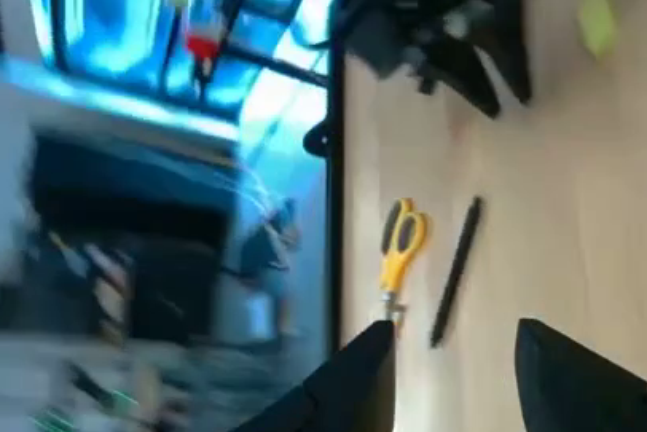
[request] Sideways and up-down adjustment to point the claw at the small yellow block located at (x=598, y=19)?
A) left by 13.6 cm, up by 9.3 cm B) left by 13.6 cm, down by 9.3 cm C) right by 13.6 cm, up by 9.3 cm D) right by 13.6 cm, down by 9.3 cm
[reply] C)
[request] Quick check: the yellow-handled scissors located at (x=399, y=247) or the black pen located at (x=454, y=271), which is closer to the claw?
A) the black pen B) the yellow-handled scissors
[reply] A)
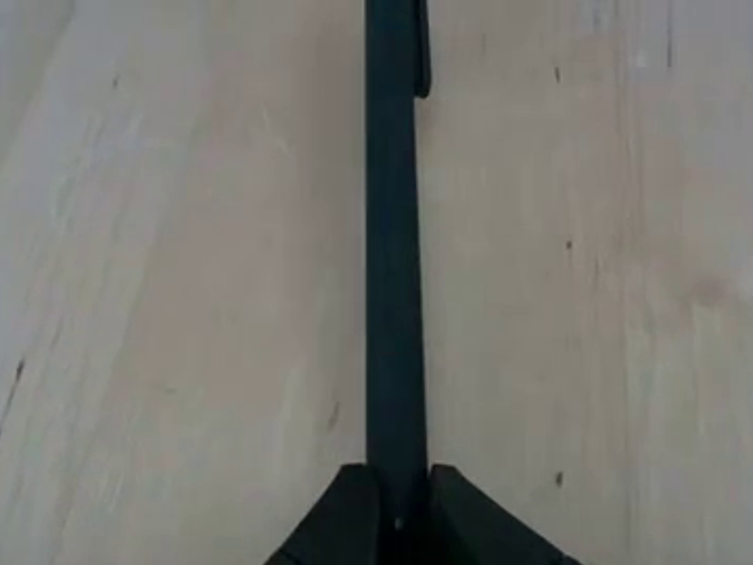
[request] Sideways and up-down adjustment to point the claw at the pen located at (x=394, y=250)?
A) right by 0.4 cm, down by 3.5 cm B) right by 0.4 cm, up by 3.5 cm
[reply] B)
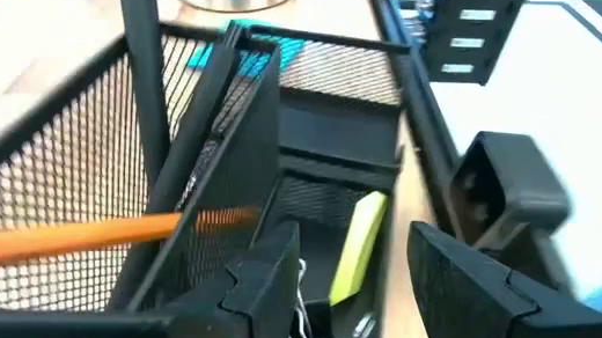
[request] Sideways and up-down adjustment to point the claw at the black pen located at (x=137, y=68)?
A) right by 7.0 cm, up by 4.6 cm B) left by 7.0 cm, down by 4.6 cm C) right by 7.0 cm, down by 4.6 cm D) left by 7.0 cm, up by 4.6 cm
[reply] D)
